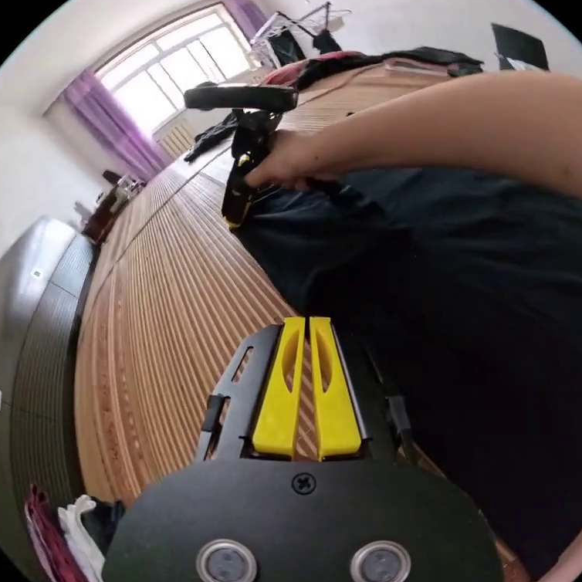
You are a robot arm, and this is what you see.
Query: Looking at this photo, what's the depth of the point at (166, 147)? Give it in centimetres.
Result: 372.6 centimetres.
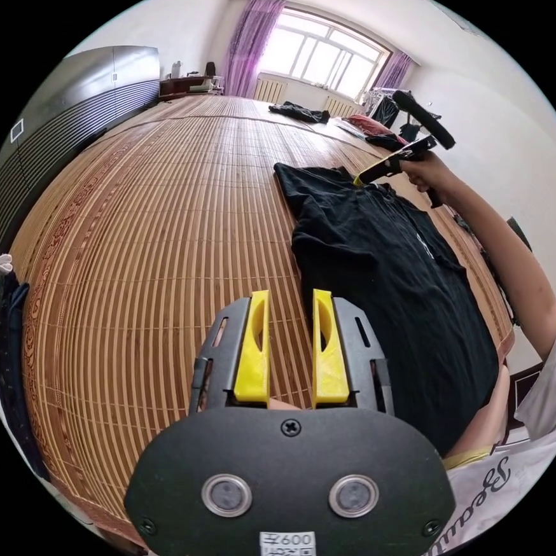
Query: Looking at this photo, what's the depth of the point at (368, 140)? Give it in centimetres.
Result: 111.8 centimetres.
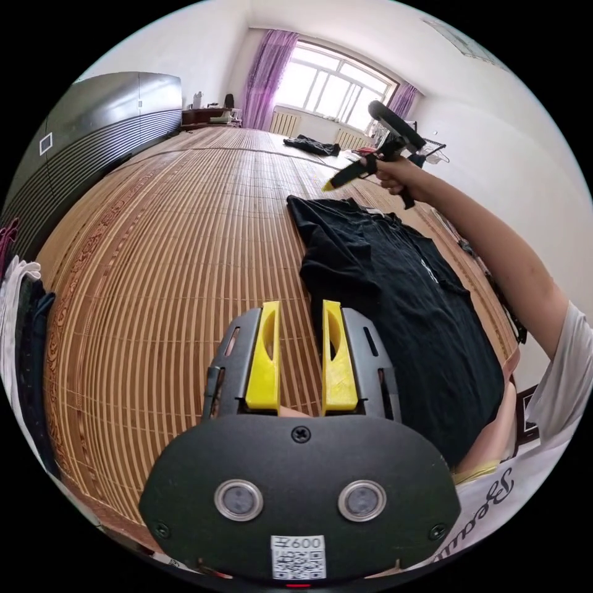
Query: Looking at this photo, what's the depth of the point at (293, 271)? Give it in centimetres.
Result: 32.5 centimetres.
